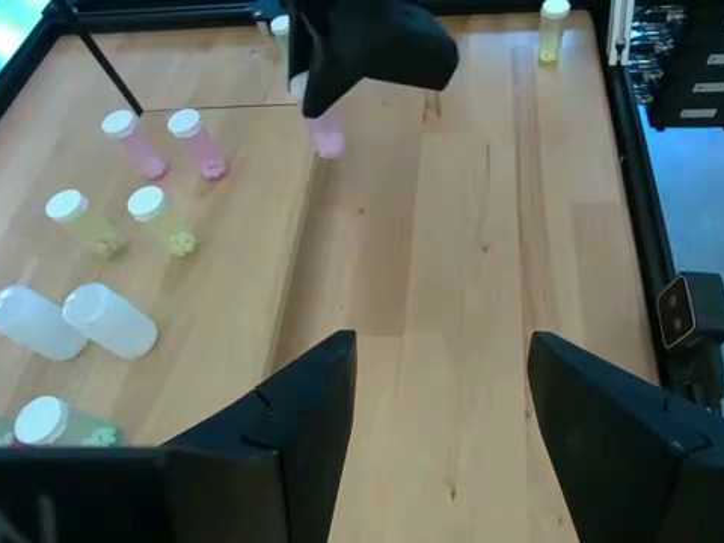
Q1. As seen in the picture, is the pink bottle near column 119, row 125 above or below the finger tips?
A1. above

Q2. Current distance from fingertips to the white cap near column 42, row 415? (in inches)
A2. ~10.8 inches

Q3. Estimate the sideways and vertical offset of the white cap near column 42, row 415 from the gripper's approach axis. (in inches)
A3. 8.4 inches left, 4.4 inches down

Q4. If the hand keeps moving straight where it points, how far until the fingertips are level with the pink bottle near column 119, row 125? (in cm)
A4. ~32.0 centimetres

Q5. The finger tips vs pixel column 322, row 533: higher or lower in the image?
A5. higher

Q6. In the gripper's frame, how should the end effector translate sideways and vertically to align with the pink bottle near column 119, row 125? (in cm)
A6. 24.1 centimetres left, 3.5 centimetres up

